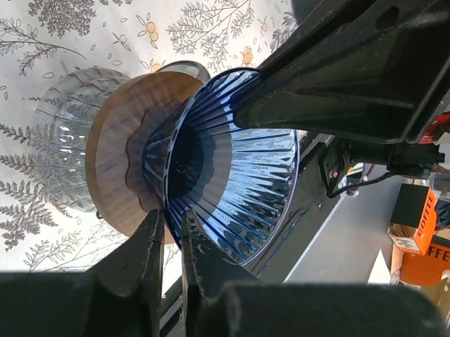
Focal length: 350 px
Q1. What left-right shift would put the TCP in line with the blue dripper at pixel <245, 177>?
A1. right 4.2cm

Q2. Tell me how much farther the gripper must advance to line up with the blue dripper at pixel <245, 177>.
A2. 4.5cm

